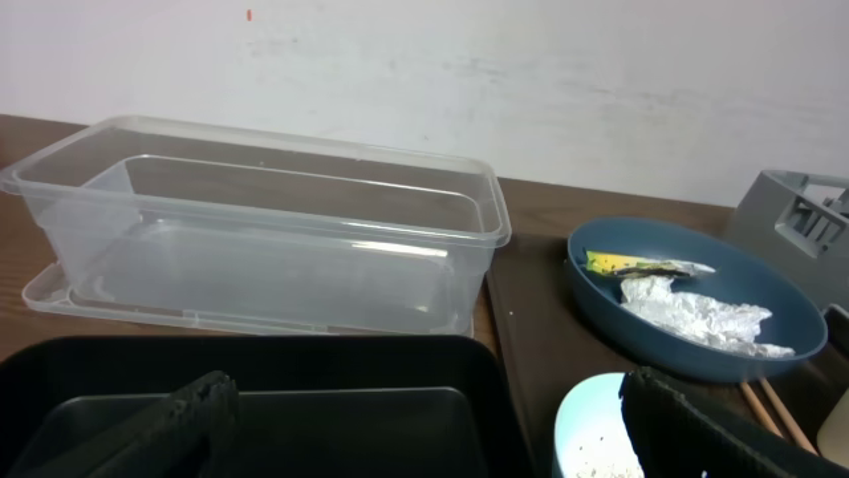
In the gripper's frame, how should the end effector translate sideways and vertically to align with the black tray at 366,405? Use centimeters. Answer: To center the black tray at 366,405 on the tool axis, the gripper moves 3.8 cm left and 14.2 cm down.
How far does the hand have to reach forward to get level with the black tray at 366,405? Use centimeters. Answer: The along-axis distance from the fingertips to the black tray at 366,405 works out to 12.7 cm.
